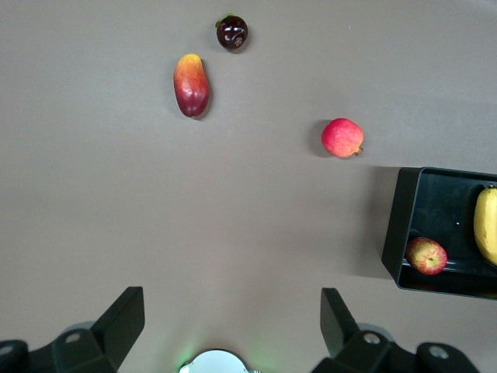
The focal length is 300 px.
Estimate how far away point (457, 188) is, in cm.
64.8
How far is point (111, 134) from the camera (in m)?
0.658
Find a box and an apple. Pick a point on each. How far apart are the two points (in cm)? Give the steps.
Box: pixel (396, 224), depth ≈ 62.6 cm
Apple: pixel (426, 256), depth ≈ 61.2 cm
Gap in the image plane ≈ 8.4 cm
Depth gap = 62.6 − 61.2 = 1.4 cm
Distance = √(gap in the image plane² + depth gap²) = √(8.4² + 1.4²) = 8.5 cm
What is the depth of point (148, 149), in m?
0.661
